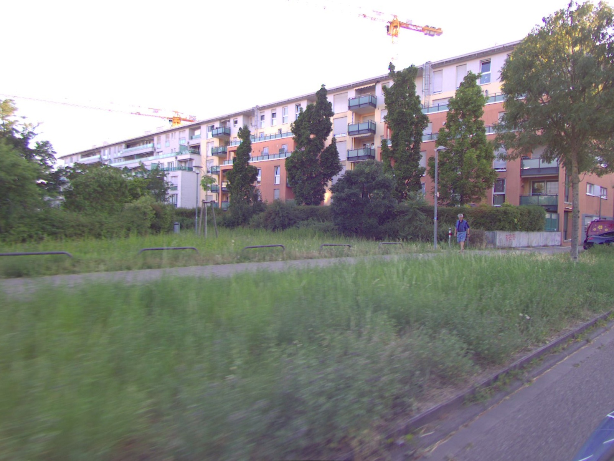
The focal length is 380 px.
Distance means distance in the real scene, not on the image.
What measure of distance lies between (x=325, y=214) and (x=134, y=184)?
1609cm

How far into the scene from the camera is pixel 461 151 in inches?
1007

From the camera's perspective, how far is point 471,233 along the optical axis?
64.4 ft

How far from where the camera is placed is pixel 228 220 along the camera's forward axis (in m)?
33.3

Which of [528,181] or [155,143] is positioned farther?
[155,143]

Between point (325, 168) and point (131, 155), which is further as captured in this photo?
point (131, 155)

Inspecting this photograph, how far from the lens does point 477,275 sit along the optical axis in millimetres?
7159

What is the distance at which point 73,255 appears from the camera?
338 inches

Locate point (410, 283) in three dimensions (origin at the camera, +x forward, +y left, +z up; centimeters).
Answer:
(654, -178, -88)

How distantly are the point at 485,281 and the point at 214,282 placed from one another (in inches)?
170

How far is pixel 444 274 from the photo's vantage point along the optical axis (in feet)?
23.5

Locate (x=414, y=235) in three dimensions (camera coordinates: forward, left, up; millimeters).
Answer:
(21647, -6158, -278)

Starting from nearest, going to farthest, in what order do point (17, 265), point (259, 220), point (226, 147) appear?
point (17, 265)
point (259, 220)
point (226, 147)

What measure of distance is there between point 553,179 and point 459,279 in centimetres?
3079

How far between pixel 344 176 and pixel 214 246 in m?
12.8

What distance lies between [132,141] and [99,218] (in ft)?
236

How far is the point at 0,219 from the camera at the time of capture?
12.7 metres

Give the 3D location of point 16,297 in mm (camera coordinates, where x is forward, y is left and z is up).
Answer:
(4861, 3652, -811)

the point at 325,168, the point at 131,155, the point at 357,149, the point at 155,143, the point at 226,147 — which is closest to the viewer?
the point at 325,168

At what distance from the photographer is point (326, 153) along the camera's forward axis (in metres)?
35.4

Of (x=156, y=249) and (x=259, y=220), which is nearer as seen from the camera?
(x=156, y=249)

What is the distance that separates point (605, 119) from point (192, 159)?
59944 mm

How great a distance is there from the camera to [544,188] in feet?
102
